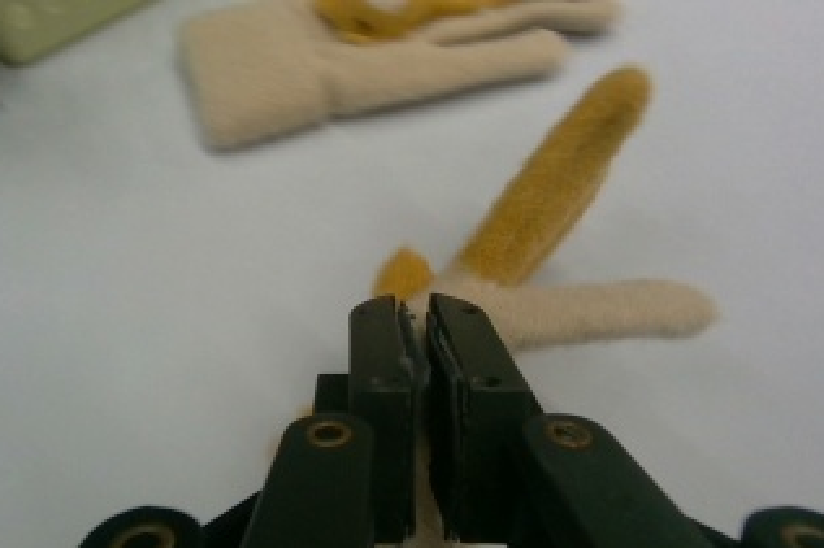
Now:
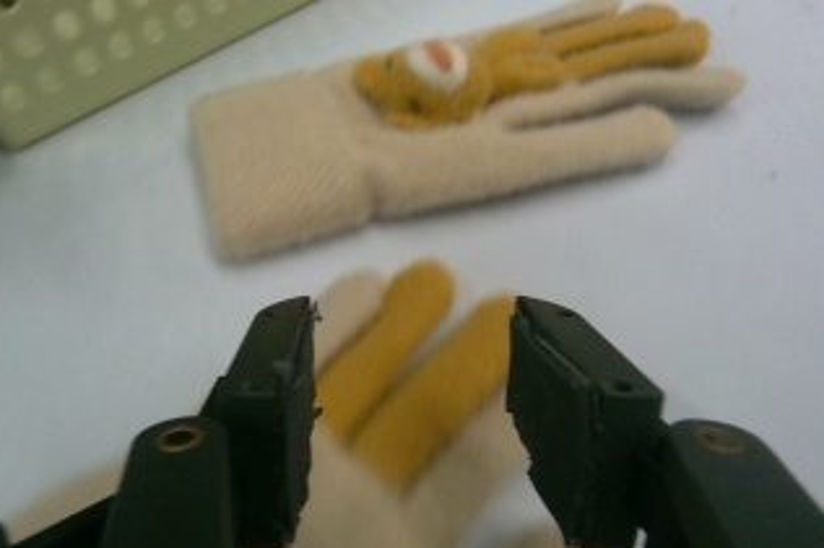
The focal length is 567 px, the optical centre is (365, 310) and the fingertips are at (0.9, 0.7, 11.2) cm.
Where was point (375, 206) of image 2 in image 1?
[333, 105]
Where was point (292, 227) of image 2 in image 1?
[267, 122]
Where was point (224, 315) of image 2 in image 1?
[219, 196]
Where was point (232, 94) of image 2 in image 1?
[215, 15]
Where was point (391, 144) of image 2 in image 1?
[343, 56]
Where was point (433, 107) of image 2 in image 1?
[376, 26]
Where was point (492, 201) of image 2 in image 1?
[425, 102]
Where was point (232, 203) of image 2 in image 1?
[217, 103]
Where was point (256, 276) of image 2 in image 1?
[240, 163]
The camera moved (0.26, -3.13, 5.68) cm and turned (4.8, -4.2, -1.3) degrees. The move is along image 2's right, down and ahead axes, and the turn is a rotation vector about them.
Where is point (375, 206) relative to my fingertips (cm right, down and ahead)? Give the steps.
Same point in image 1: (333, 105)
Lens distortion: small
Corrected for the turn = (333, 105) rotated by (-4.8, 4.2, 1.3) degrees = (379, 157)
Disparity in y = 157 - 206 = -49 px
Pixels from centre = 157 - 310 = -153 px
Depth = (focal length * move down - pixels from centre * move ahead) / disparity = (567 * (-3.13) - (-153) * 5.68) / (-49) = (-1774.71 - (-869.04)) / (-49) = -905.67 / (-49) = 18.5 cm
Right of the camera = (x - centre x) * depth / focal length = (375 - 365) * 18.5 / 567 = 0.3 cm
Down from the camera = (y - centre y) * depth / focal length = (206 - 310) * 18.5 / 567 = -3.4 cm
Offset = (right, down, depth) - fingertips = (0.3, -3.4, 18.5) - (0.9, 0.7, 11.2) = (-0.6, -4.1, 7.3) cm
If I closed now, would that point be between the fingertips? no
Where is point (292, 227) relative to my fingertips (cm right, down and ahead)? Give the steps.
Same point in image 1: (267, 122)
Lens distortion: small
Corrected for the turn = (267, 122) rotated by (-4.8, 4.2, 1.3) degrees = (315, 173)
Disparity in y = 173 - 227 = -54 px
Pixels from centre = 173 - 310 = -137 px
Depth = (focal length * move down - pixels from centre * move ahead) / disparity = (567 * (-3.13) - (-137) * 5.68) / (-54) = (-1774.71 - (-778.16)) / (-54) = -996.55 / (-54) = 18.5 cm
Right of the camera = (x - centre x) * depth / focal length = (292 - 365) * 18.5 / 567 = -2.4 cm
Down from the camera = (y - centre y) * depth / focal length = (227 - 310) * 18.5 / 567 = -2.7 cm
Offset = (right, down, depth) - fingertips = (-2.4, -2.7, 18.5) - (0.9, 0.7, 11.2) = (-3.3, -3.4, 7.3) cm
If I closed now, would that point be between the fingertips? no
